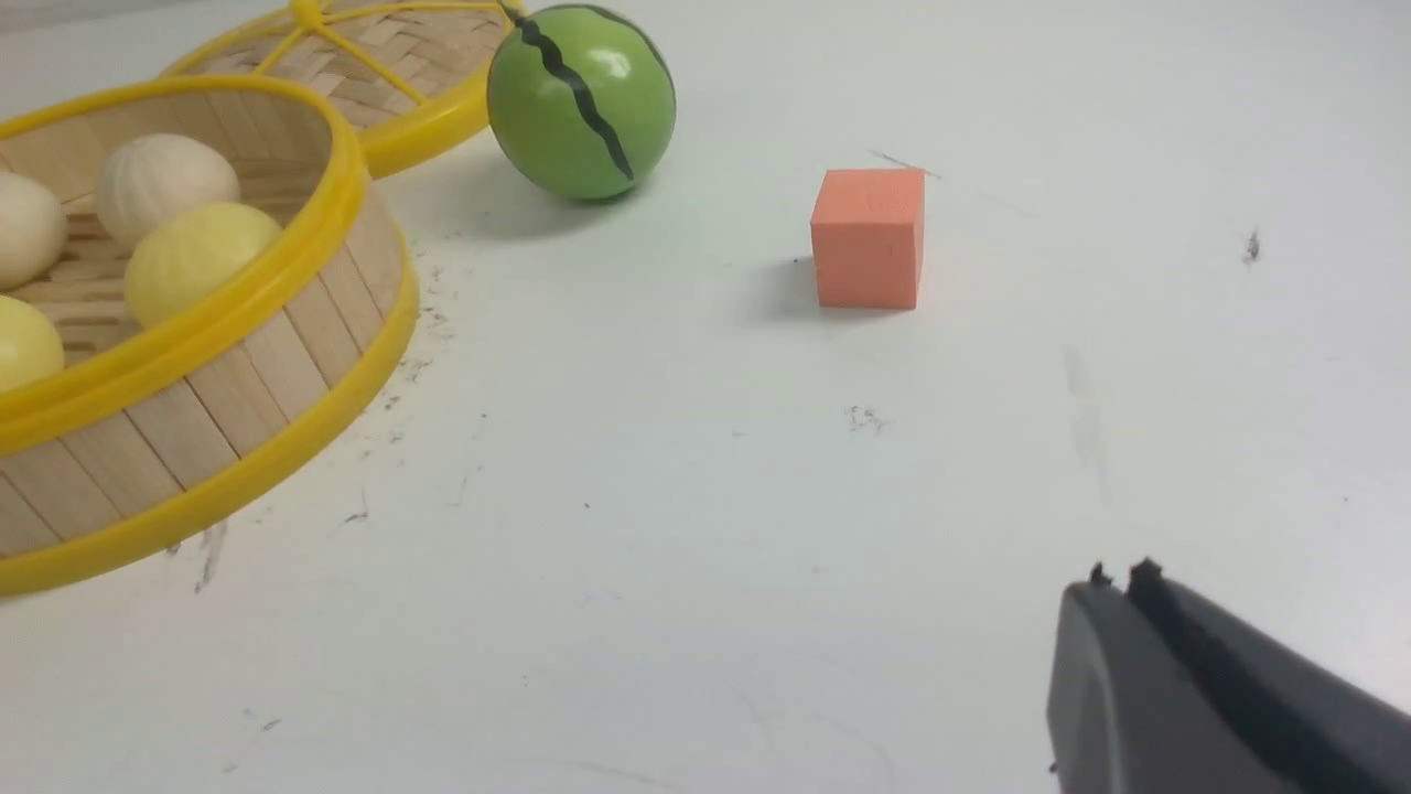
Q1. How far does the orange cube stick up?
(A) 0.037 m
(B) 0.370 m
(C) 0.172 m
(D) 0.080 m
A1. (A) 0.037 m

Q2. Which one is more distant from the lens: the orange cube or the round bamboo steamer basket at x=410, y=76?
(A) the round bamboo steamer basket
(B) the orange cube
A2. (A) the round bamboo steamer basket

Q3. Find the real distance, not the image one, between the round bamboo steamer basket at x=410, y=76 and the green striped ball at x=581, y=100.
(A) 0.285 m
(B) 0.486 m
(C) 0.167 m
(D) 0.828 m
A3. (C) 0.167 m

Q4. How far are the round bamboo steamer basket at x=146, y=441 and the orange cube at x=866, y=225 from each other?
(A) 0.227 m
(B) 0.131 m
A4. (A) 0.227 m

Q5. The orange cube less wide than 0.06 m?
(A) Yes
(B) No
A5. (A) Yes

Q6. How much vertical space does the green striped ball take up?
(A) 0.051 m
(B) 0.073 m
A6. (B) 0.073 m

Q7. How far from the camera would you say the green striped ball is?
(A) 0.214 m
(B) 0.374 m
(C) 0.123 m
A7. (B) 0.374 m

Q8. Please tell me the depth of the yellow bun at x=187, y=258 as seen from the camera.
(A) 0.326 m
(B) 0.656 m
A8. (A) 0.326 m

